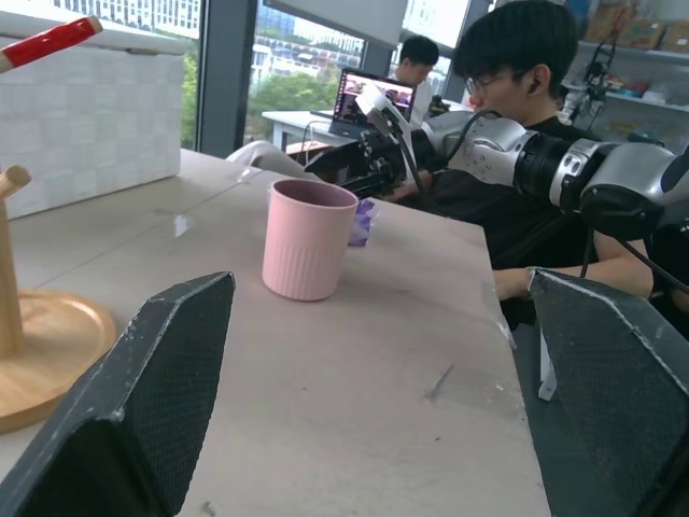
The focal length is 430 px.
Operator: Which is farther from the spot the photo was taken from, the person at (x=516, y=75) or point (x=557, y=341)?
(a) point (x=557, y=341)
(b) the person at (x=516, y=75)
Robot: b
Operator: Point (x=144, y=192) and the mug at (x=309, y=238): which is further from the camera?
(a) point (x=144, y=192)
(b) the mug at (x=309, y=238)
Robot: a
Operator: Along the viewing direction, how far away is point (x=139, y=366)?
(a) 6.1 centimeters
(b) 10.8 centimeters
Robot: a
